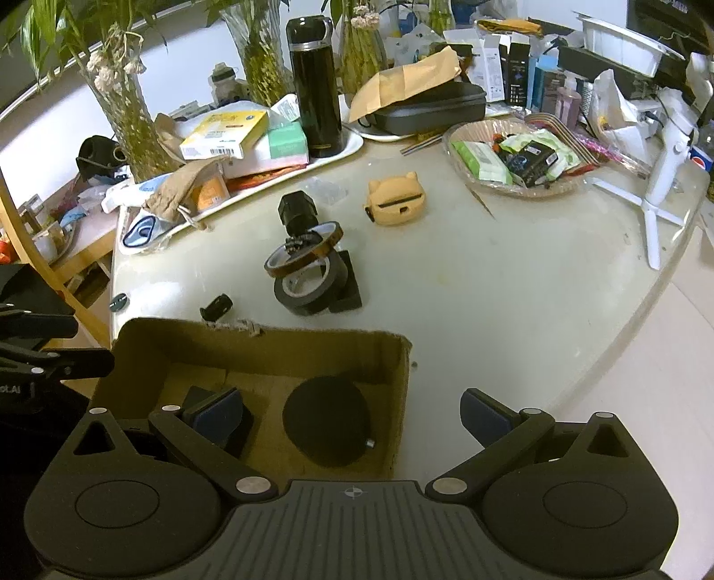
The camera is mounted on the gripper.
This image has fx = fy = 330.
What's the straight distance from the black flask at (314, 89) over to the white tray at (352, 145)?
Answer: about 11.9 centimetres
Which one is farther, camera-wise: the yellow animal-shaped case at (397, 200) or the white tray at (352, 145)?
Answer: the white tray
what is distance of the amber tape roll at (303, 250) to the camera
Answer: about 33.3 centimetres
